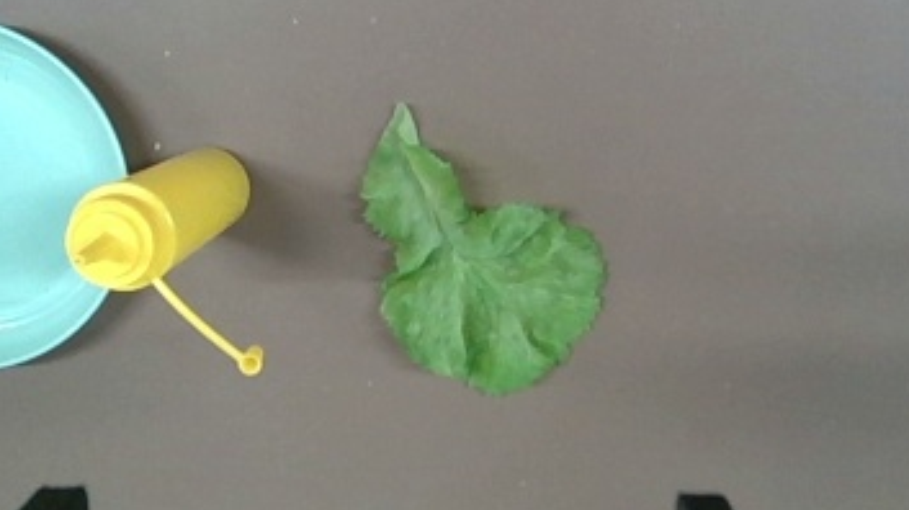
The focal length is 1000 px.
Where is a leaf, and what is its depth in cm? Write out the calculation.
Location: (493, 292)
Edges: (365, 203), (573, 346)
Apparent span = √((573 - 365)² + (346 - 203)²) = 252 px
True span ≈ 14.3 cm
Depth = focal length × true span / apparent span = 1000 × 14.3 / 252 = 56.7 cm
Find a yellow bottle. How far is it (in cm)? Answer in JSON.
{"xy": [137, 225], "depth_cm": 41.3}
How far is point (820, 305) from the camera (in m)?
0.56
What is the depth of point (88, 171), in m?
0.56
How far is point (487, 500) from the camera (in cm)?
58.5
